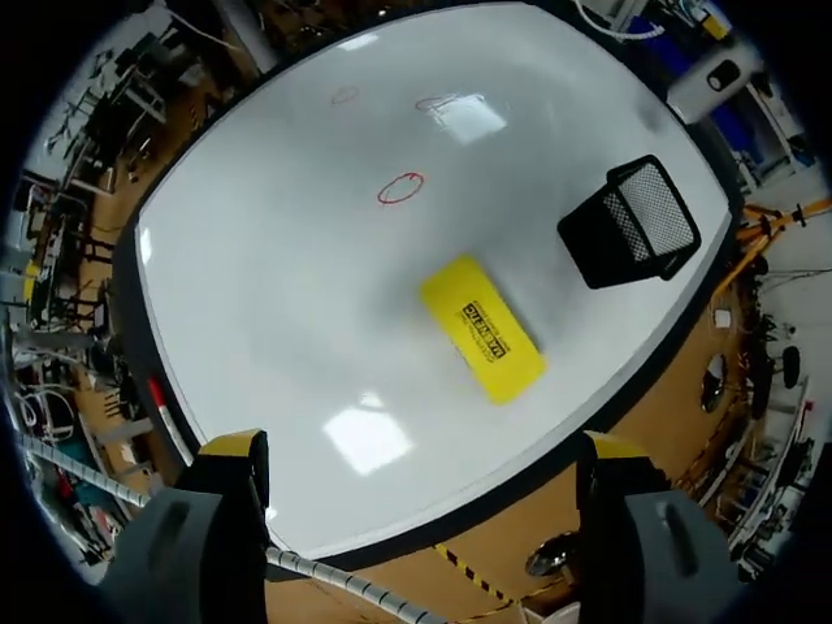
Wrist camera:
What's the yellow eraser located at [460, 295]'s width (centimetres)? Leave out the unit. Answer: 4.8
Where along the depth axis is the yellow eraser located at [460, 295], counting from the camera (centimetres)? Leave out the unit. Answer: 20.0
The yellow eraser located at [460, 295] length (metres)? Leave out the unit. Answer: 0.110
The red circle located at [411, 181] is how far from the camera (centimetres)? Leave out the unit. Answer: 22.9
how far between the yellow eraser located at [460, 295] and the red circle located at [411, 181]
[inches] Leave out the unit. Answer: 4.7
